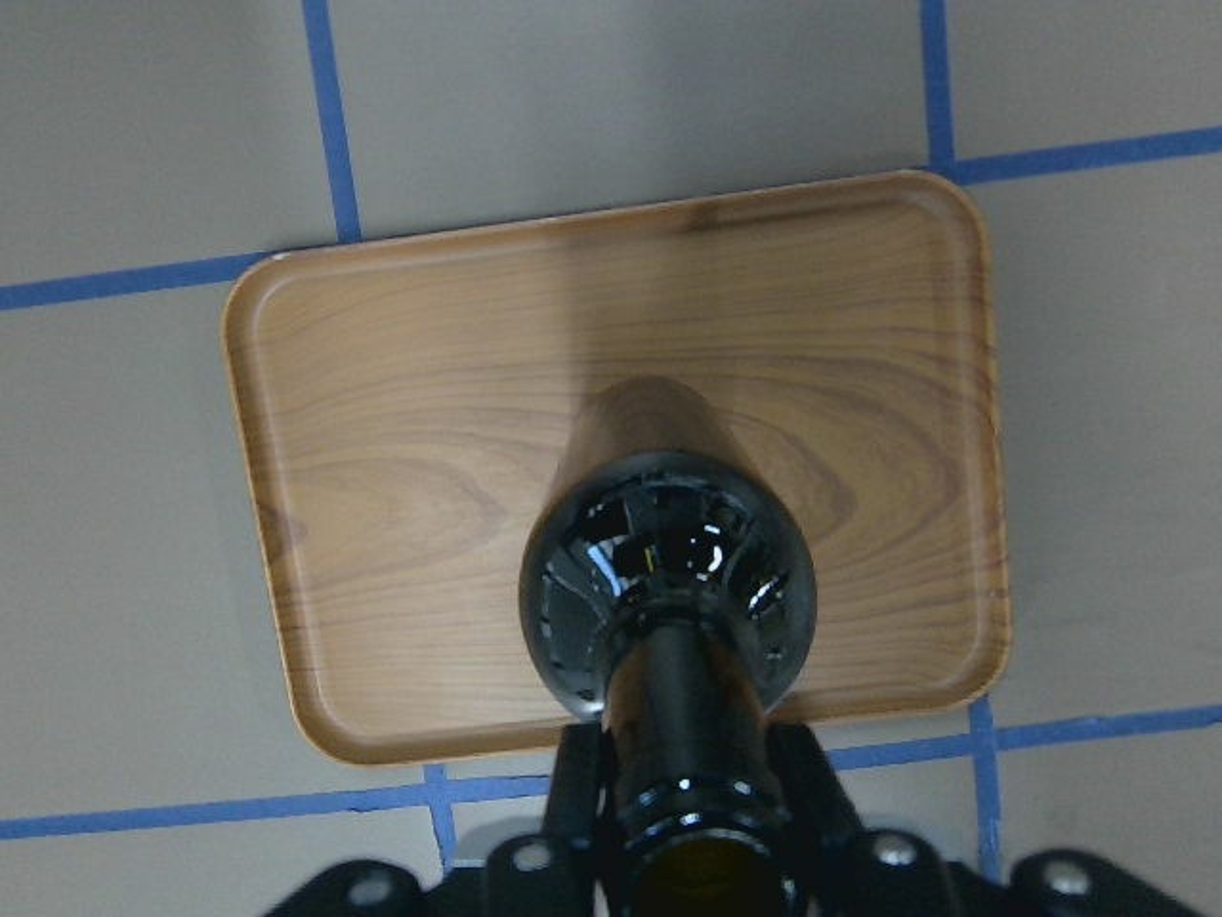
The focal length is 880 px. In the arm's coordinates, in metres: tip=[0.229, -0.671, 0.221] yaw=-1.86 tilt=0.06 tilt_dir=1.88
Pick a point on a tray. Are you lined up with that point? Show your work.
Tray: at (413, 373)
Where the gripper would land: (684, 778)
Error right in the picture ≈ -0.108 m
Error up in the picture ≈ 0.066 m
Picture right, in the arm's axes = (cos(yaw), sin(yaw)) = (cos(-1.86), sin(-1.86)) = (-0.285, -0.958)
Picture up, in the arm's axes = (-sin(yaw), cos(yaw)) = (0.958, -0.285)
Move = error right × picture right + error up × picture up = -0.108 × (-0.285, -0.958) + 0.066 × (0.958, -0.285) = (0.094, 0.085) m
Target = tip + move = (0.229, -0.671) + (0.094, 0.085) = (0.323, -0.586) m
Length of the move = √(0.094² + 0.085²) = 0.127 m
Lined up (within 0.02 m)? 0.127 ≥ 0.02, so no
